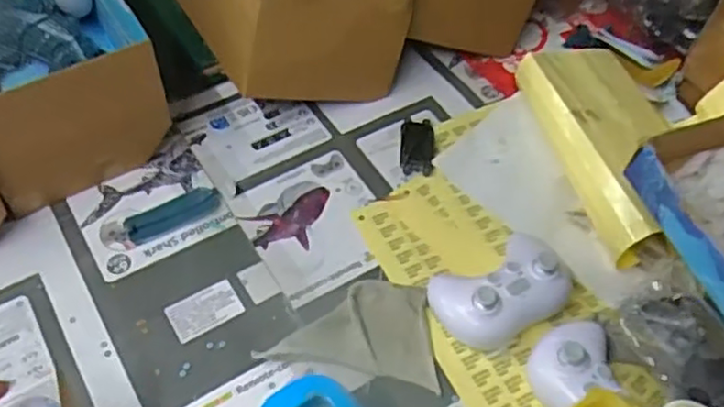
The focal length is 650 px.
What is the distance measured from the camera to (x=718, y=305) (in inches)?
16.14

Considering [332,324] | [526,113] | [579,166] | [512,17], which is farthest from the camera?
[512,17]

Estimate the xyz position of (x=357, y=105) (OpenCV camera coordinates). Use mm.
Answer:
(-4, -102, 682)

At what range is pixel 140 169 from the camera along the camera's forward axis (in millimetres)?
620

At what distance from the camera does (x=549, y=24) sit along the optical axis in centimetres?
78.7

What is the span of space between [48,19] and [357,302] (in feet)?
1.341

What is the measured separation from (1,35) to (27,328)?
1.003ft

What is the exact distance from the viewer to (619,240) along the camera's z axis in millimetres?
550

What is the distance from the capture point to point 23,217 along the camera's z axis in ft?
1.911

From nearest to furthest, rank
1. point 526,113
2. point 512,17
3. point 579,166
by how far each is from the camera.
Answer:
point 579,166 → point 526,113 → point 512,17

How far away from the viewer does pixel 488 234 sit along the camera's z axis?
22.90 inches

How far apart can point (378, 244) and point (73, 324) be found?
255 millimetres

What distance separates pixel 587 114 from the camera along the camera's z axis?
59.4 cm

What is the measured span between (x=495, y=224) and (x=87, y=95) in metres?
0.367

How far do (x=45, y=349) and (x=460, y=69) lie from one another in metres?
0.492

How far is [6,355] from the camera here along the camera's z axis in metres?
0.501

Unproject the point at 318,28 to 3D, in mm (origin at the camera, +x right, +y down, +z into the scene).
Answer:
(-41, -164, 613)

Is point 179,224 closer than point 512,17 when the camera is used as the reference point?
Yes

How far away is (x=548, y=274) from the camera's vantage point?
505 millimetres

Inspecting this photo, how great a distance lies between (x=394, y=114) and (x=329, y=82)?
0.076 m

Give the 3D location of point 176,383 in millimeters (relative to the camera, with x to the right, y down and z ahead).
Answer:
(-138, 134, 488)

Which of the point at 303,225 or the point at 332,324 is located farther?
the point at 303,225

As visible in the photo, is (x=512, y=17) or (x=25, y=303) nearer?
(x=25, y=303)
